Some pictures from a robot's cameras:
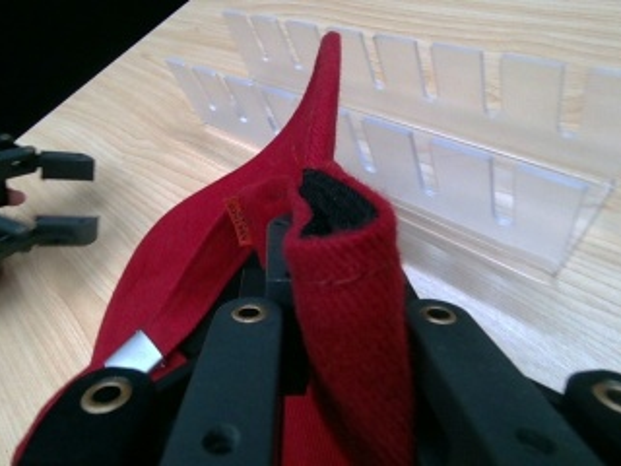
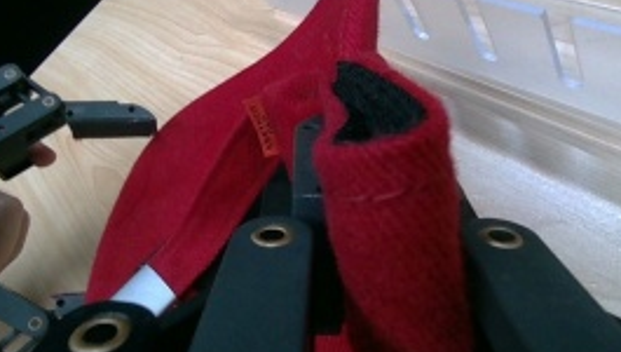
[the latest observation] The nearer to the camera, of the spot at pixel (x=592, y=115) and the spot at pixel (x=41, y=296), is the spot at pixel (x=592, y=115).
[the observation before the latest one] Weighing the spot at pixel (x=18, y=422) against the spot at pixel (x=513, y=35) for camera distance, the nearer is the spot at pixel (x=18, y=422).
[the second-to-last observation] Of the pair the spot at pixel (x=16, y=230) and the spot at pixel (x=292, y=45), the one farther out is the spot at pixel (x=292, y=45).
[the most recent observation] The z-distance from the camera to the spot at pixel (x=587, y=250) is 20.0 cm.
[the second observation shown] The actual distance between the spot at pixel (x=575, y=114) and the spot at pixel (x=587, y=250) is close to 6.1 cm.
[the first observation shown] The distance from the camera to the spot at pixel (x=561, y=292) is 20.7 cm.
